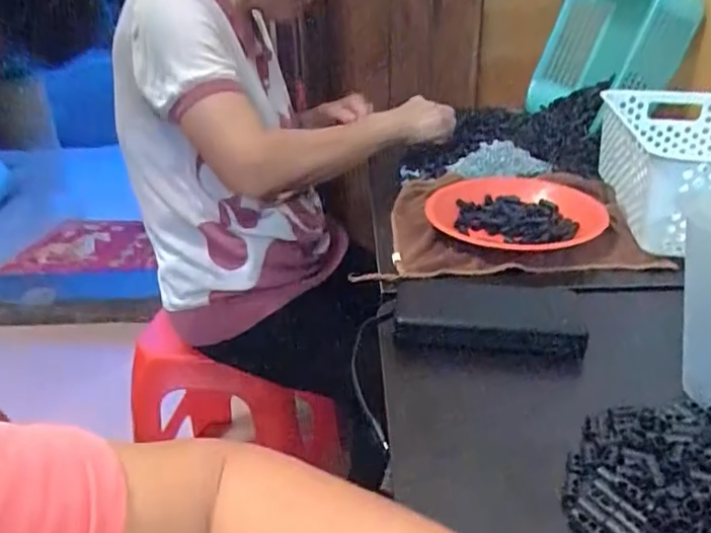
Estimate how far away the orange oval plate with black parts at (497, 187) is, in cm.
69.3
